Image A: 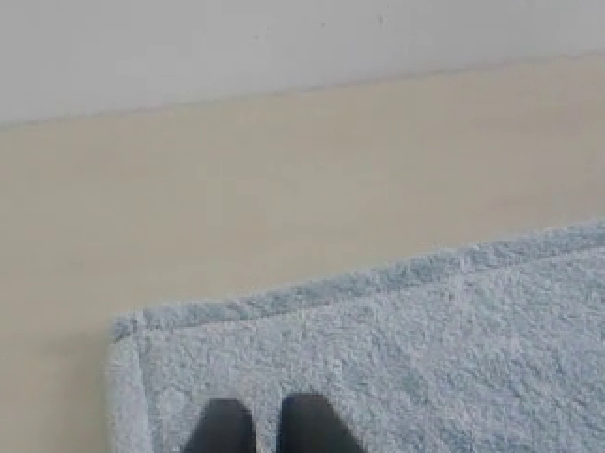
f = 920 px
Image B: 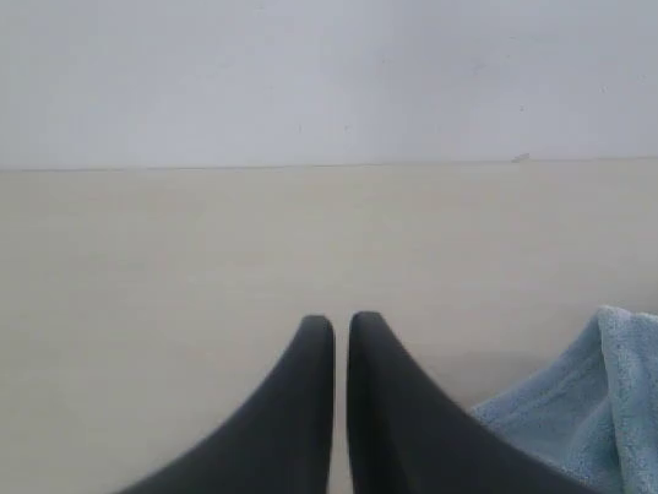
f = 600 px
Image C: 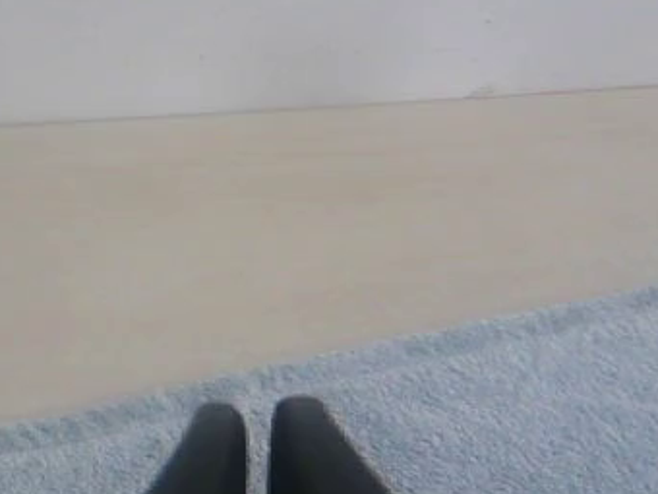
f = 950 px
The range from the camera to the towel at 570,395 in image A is 15 inches.
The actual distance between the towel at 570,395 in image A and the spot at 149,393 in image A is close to 7 inches.
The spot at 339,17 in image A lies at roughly 26 inches from the camera.
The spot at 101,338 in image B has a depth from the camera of 17 inches.
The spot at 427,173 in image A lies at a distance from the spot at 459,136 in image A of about 2 inches.
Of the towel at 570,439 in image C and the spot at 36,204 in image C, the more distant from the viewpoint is the spot at 36,204 in image C.
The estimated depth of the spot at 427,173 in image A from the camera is 22 inches.
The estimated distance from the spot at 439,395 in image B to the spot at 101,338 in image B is 15 inches.
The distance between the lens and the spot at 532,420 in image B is 15 inches.
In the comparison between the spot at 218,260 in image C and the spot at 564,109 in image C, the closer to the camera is the spot at 218,260 in image C.
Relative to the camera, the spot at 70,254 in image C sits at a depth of 22 inches.
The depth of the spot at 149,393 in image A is 16 inches.
